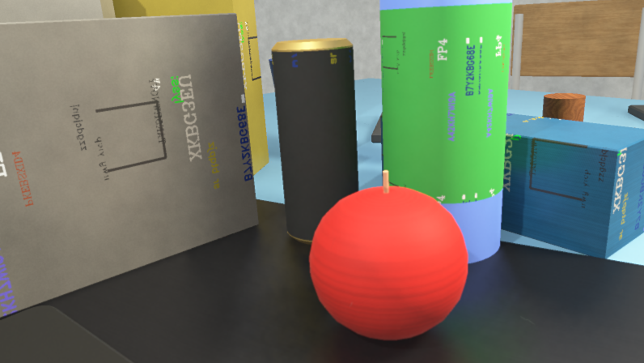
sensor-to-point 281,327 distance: 26 centimetres
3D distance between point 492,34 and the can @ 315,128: 12 centimetres
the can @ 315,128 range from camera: 33 centimetres
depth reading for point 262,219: 41 centimetres
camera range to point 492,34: 28 centimetres
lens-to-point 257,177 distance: 53 centimetres
